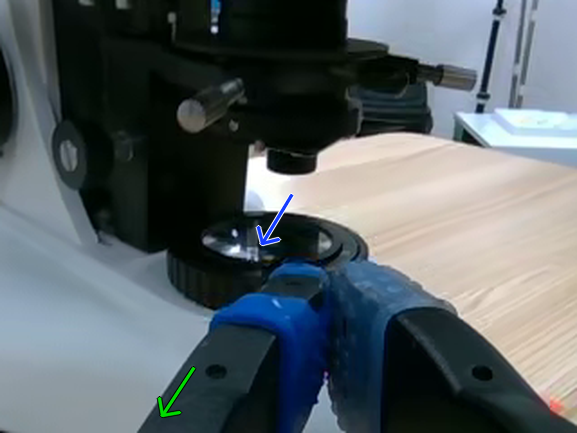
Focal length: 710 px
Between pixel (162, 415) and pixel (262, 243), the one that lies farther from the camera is pixel (262, 243).
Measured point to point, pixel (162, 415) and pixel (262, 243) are 14.3 centimetres apart.
